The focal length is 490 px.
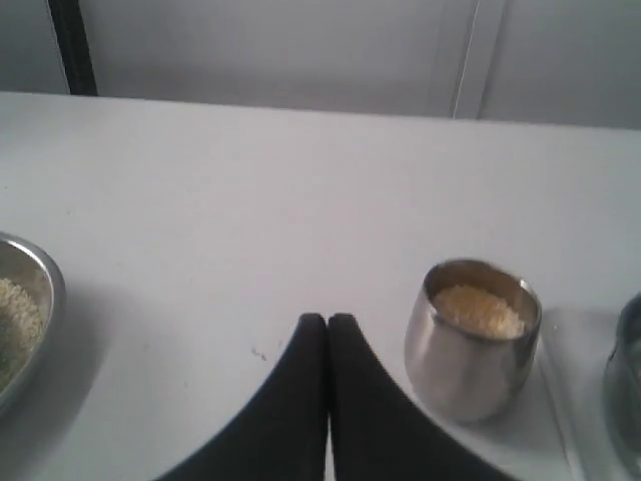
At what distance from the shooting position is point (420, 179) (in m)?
0.561

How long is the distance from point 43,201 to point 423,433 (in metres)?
0.504

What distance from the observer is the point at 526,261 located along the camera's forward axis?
43.6 cm

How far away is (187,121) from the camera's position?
0.682 m

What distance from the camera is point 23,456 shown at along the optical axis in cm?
26.1

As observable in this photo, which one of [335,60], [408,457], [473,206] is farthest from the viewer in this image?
[335,60]

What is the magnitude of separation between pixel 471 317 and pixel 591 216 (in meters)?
0.285

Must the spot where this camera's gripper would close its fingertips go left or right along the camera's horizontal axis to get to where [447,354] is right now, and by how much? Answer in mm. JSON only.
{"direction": "right", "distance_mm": 70}

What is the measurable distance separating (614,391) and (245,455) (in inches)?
11.76

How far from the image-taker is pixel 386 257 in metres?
0.433

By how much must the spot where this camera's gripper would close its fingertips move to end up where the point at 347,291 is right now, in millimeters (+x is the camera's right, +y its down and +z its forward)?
(21, 26, 272)

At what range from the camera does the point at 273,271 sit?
0.409 m

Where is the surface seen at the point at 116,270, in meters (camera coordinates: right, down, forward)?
(-0.163, 0.042, 0.399)

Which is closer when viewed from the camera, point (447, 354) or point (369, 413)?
point (369, 413)

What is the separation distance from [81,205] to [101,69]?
0.559 meters

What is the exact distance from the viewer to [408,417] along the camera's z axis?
0.244ft

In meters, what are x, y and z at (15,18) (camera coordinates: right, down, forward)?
(-0.518, -0.341, 0.849)

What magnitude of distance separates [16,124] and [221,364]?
1.667ft

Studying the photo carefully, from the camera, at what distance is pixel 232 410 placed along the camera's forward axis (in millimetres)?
293

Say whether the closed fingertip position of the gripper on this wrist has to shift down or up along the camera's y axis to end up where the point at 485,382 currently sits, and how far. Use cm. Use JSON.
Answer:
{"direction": "down", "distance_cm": 5.8}

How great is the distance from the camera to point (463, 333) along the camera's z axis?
265 millimetres

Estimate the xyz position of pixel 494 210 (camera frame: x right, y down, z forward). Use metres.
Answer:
(0.180, -0.008, 0.508)

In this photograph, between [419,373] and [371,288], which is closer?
[419,373]

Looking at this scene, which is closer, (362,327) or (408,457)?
(408,457)

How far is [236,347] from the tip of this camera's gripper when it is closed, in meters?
0.230

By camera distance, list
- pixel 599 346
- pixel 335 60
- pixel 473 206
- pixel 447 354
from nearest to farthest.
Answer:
pixel 447 354
pixel 599 346
pixel 473 206
pixel 335 60

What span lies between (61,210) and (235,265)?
19.0 cm
